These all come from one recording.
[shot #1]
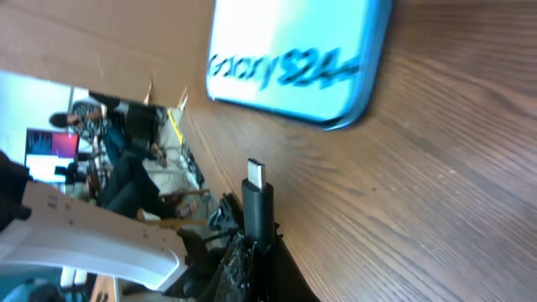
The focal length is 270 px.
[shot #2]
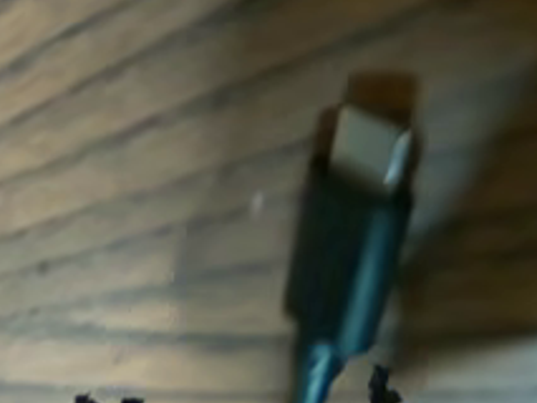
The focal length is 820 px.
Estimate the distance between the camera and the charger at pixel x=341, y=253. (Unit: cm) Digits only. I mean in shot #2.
9.4

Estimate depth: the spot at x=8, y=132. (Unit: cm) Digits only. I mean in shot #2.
11.1

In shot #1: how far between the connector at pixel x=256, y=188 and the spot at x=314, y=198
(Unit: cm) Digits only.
32.4

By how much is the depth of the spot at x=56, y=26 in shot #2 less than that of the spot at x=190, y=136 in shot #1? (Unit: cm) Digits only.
67.7

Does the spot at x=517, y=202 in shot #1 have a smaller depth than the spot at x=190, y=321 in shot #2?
No.

